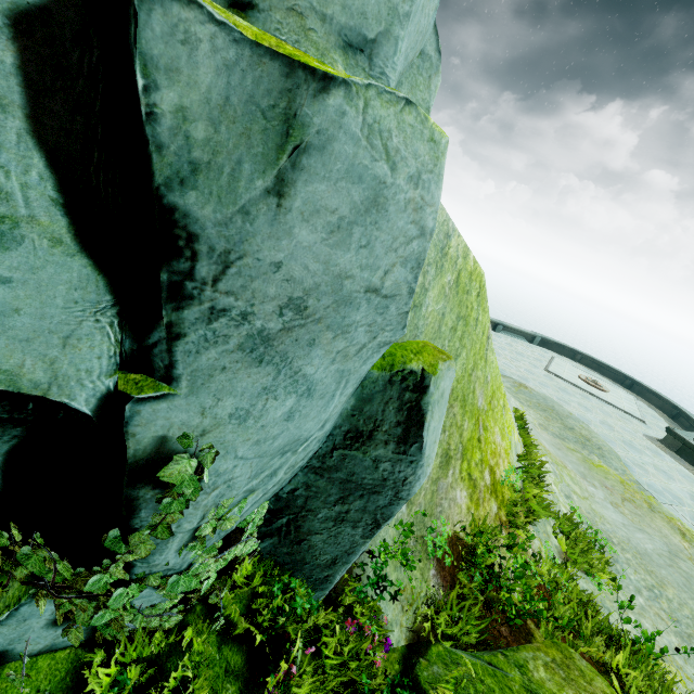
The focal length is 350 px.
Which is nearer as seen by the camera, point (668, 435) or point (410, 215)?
point (410, 215)

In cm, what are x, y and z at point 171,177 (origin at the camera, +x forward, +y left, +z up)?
(158, 80, 77)

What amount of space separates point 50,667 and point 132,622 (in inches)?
21.1

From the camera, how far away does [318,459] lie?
327 cm

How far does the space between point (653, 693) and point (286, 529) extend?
4321 millimetres

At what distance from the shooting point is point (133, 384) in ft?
6.33

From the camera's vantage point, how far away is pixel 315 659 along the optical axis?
340 cm

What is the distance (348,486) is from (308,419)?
105 cm

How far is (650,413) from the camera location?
22.0 m

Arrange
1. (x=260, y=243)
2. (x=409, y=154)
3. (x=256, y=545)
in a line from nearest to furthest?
(x=260, y=243) < (x=409, y=154) < (x=256, y=545)

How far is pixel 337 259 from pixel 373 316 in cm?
58

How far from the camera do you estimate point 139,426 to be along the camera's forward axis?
6.44ft

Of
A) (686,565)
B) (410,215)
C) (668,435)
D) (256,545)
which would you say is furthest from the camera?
(668,435)

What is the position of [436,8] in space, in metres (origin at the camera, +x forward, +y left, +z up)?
(2.66, -0.69, 2.60)

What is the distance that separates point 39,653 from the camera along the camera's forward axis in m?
2.59

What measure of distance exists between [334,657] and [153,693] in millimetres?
1564

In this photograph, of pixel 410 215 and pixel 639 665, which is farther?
pixel 639 665

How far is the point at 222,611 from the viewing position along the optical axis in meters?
2.97

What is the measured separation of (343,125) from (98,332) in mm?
1655

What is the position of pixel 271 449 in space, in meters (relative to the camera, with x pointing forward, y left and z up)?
(2.62, 0.57, -0.77)

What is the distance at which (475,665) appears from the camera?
3.55 m

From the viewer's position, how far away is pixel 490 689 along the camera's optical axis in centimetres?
333

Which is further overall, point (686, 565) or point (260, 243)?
point (686, 565)
